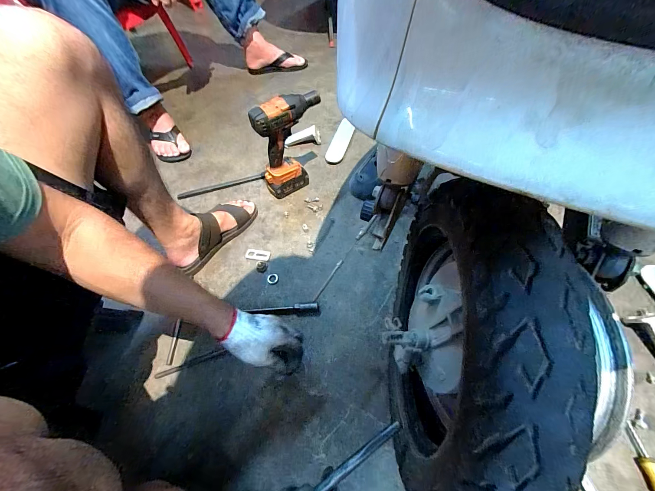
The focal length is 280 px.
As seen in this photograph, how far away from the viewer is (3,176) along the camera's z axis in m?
0.24

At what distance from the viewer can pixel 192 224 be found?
61.5cm

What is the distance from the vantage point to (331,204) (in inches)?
30.37

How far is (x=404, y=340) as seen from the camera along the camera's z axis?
337 millimetres

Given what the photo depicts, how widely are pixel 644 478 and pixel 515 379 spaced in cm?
49.9

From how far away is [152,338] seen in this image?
0.59 m

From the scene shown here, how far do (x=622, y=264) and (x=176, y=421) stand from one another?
2.225ft

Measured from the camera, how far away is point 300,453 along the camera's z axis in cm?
46.6

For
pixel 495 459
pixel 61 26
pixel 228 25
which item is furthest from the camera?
pixel 228 25

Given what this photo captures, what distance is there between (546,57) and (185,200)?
0.88m

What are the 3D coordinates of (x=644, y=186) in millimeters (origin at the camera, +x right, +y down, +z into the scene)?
(74, -14, 65)

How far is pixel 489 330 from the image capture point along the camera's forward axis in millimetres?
194

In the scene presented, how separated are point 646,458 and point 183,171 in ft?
3.89

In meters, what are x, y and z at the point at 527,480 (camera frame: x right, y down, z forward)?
(0.124, 0.146, 0.176)

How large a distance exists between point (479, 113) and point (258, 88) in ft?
4.18

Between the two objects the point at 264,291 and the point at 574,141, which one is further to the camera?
the point at 264,291

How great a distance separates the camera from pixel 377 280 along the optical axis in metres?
0.63

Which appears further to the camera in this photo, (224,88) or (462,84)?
(224,88)

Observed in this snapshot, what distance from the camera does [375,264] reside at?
25.67 inches

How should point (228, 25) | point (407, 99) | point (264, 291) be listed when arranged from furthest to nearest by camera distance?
point (228, 25) > point (264, 291) > point (407, 99)

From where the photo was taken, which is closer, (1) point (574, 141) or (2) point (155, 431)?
(1) point (574, 141)

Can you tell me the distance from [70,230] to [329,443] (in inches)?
18.76

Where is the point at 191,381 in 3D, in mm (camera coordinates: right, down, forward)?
(-265, 265, 547)
